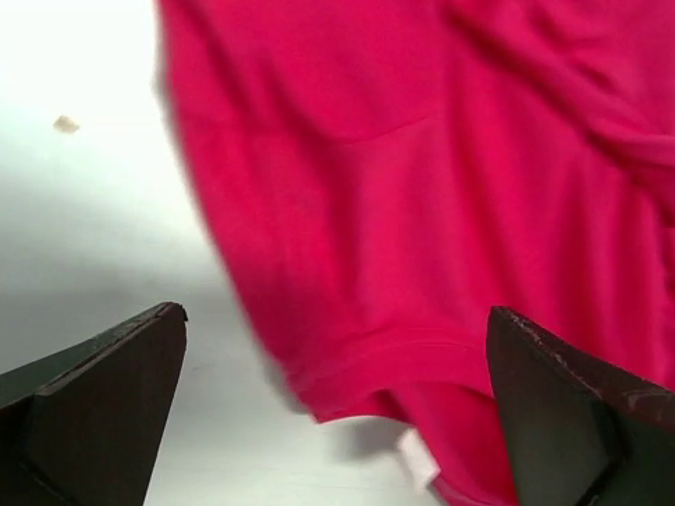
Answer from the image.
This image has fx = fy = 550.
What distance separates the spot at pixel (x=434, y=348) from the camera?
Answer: 9.8 in
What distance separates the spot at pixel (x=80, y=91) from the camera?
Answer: 7.0 in
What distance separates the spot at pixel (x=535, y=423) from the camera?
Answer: 4.2 in
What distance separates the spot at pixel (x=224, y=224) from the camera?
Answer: 8.0 in
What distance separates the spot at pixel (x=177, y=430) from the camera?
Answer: 8.8 in
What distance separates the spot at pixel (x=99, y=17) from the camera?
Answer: 6.9 in
